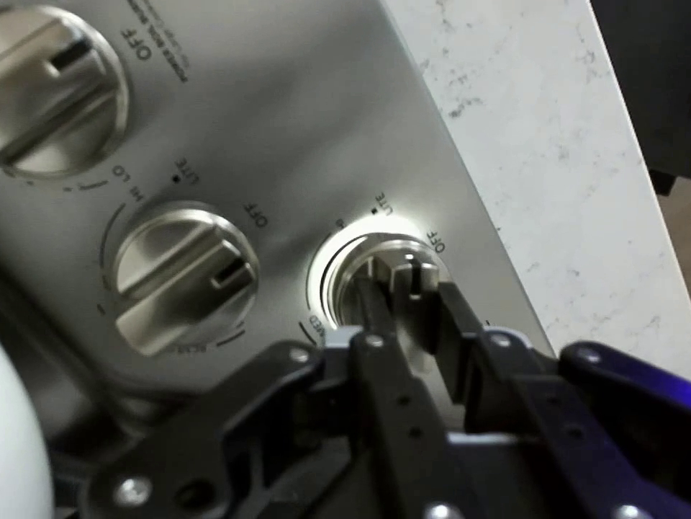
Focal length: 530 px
Less than 320 mm between the lens and the spot at (583,201)?
A: No B: Yes
Answer:
B
What is the depth value of the spot at (644,225)?
A: 233 mm B: 954 mm C: 472 mm D: 1928 mm
Answer:
A
When you look at this photo, can you tell me which of the two, the spot at (82,52) or the spot at (228,298), is positioned farther away from the camera that took it?
A: the spot at (82,52) B: the spot at (228,298)
Answer:
B
The spot at (228,298) to the spot at (82,52), how far?
A: 171 mm B: 43 mm C: 68 mm D: 108 mm
Answer:
C
